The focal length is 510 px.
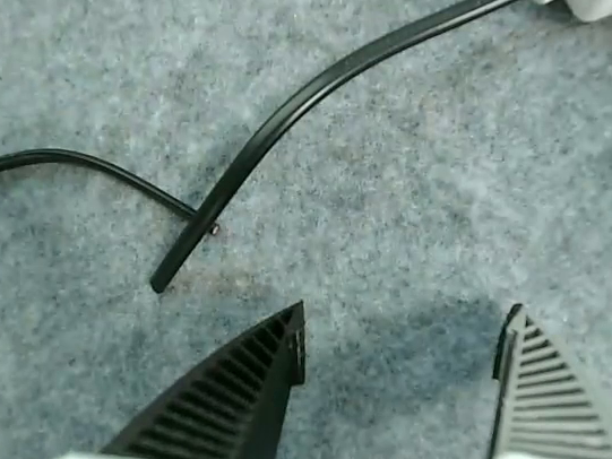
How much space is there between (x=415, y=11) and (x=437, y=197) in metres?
0.049

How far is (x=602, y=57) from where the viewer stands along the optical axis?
0.123 m

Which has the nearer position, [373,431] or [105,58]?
[373,431]

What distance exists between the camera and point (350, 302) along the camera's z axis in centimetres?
13.1

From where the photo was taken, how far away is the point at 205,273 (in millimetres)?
139

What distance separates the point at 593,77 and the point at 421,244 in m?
0.058

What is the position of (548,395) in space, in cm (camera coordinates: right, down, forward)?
(4.3, 3.0, 8.9)

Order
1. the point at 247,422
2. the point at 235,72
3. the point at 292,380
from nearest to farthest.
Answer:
1. the point at 247,422
2. the point at 292,380
3. the point at 235,72

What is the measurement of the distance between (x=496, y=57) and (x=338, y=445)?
0.106 metres

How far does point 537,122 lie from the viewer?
12.5 cm

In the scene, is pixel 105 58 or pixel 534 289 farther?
pixel 105 58

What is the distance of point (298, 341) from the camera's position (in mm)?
116

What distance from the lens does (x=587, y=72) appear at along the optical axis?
0.124 m

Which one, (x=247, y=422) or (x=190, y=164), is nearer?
(x=247, y=422)

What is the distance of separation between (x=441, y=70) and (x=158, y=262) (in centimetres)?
9.1

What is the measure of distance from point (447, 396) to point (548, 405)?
0.131ft

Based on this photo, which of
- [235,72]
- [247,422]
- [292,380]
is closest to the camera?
[247,422]

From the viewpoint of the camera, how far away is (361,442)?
0.419 feet

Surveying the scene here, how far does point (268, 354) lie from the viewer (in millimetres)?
108

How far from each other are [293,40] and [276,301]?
7.0 cm

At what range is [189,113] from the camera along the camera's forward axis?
0.144 meters

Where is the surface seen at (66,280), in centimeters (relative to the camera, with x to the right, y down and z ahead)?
(-6.7, 1.5, 14.7)

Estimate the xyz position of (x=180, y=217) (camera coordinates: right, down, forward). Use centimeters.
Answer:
(-3.4, -0.3, 14.2)
